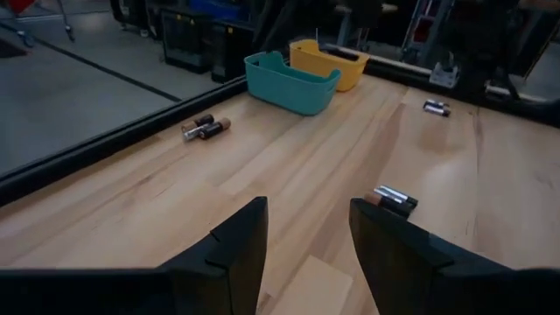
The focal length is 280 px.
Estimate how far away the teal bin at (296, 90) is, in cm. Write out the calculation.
Physical size ≈ 15.2 cm
Edges: (246, 70), (333, 96)
Apparent size = √((333 − 246)² + (96 − 70)²) = 91 px
Depth = focal length × physical size / apparent size = 280 × 15.2 / 91 = 46.8 cm
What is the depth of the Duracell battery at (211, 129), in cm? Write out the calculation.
Physical size ≈ 5.1 cm
Edges: (198, 136), (230, 120)
Apparent size = √((230 − 198)² + (136 − 120)²) = 36 px
Depth = focal length × physical size / apparent size = 280 × 5.1 / 36 = 39.7 cm
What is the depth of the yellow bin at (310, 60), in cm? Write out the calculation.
Physical size ≈ 14.7 cm
Edges: (289, 55), (360, 74)
Apparent size = √((360 − 289)² + (74 − 55)²) = 73 px
Depth = focal length × physical size / apparent size = 280 × 14.7 / 73 = 56.4 cm
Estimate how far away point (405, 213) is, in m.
0.295
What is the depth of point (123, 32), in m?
3.545
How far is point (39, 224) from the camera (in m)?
0.243
